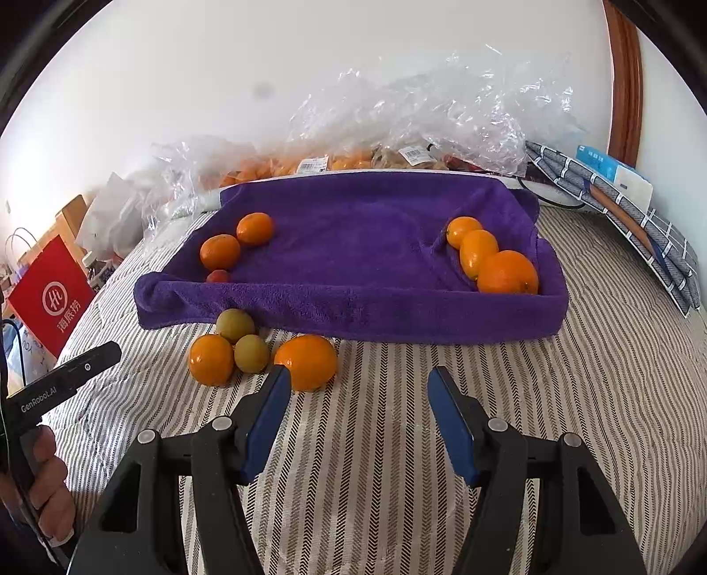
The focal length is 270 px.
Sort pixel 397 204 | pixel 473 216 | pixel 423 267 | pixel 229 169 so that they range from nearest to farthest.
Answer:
1. pixel 423 267
2. pixel 473 216
3. pixel 397 204
4. pixel 229 169

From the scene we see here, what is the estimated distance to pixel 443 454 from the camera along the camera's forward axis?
0.12 meters

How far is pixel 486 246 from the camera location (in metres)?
0.18

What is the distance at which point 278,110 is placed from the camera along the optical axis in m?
0.39

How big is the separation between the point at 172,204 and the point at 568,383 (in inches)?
19.19

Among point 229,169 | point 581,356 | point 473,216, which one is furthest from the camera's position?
point 229,169

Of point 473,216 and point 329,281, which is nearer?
point 329,281

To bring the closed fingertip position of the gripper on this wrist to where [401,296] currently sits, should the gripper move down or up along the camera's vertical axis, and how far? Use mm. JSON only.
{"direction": "up", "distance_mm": 39}

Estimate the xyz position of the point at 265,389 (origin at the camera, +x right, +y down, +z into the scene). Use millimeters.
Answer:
(-34, 32, 91)

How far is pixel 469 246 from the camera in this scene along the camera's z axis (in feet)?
0.62

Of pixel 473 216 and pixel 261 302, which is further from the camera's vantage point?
pixel 473 216

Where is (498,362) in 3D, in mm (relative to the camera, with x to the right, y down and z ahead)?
(89, 39, 154)

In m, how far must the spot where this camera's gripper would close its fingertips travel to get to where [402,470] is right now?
0.05

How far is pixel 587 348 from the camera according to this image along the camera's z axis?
14.5 centimetres

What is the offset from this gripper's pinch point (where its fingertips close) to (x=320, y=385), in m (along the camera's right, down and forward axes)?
(-0.023, 0.012, 0.021)

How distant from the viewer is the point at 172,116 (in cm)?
38.2

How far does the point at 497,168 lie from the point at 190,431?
406 mm

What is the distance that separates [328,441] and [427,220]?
0.709 ft

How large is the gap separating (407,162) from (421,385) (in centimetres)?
30.6

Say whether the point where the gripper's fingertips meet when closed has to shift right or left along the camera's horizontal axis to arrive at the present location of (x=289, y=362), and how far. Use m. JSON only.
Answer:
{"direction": "left", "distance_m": 0.038}

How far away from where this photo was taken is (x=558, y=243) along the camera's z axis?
0.23 metres

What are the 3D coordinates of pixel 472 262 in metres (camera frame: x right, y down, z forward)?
(0.082, -0.028, 0.183)

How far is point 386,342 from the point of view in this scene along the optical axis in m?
0.17

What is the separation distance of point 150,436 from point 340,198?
30.2cm

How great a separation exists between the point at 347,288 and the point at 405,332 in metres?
0.04

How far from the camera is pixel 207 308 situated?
0.19 m

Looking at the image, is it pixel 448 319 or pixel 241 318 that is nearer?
pixel 448 319
